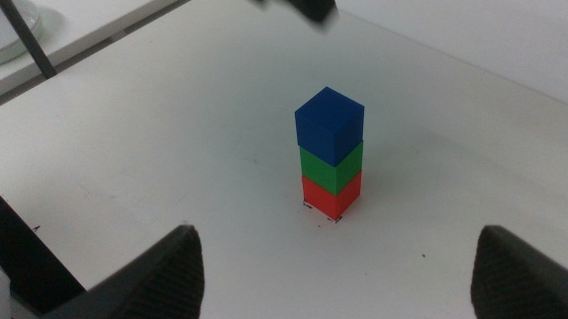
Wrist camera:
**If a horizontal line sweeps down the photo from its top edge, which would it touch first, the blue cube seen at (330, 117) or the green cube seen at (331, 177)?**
the blue cube

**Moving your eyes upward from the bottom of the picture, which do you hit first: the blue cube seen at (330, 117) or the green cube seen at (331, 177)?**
the green cube

